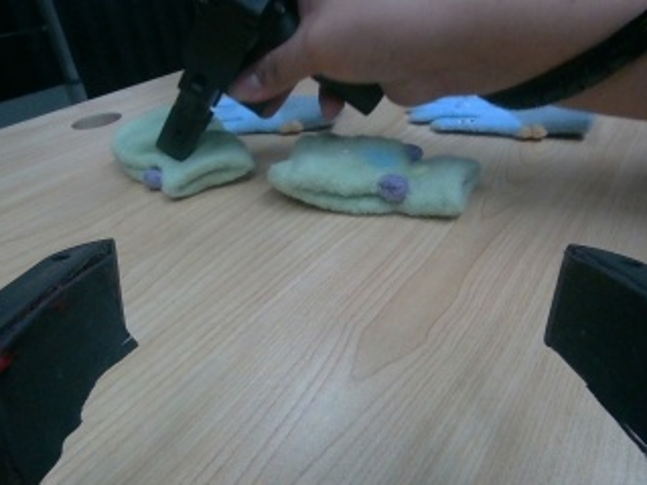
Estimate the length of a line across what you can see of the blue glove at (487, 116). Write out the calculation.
Physical size ≈ 12.6 cm
Opposite edges: (412, 109), (588, 126)
Size in pixels = sqrt((588 - 412)^2 + (126 - 109)^2) = 177 px
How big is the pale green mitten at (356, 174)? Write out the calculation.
Physical size ≈ 12.0 cm
Opposite edges: (268, 170), (477, 181)
Size in pixels = sqrt((477 - 268)^2 + (181 - 170)^2) = 209 px
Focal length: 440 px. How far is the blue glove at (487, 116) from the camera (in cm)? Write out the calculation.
Depth = focal length * physical size / size in pixels = 440 * 12.6 / 177 = 31.3 cm
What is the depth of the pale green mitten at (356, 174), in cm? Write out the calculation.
Depth = focal length * physical size / size in pixels = 440 * 12.0 / 209 = 25.3 cm
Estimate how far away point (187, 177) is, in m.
0.282
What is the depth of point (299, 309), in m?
0.192
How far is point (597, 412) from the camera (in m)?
0.141
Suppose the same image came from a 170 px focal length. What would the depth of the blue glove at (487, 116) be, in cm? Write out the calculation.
Depth = focal length * physical size / size in pixels = 170 * 12.6 / 177 = 12.1 cm
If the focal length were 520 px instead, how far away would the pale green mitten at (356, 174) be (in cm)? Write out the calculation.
Depth = focal length * physical size / size in pixels = 520 * 12.0 / 209 = 29.9 cm
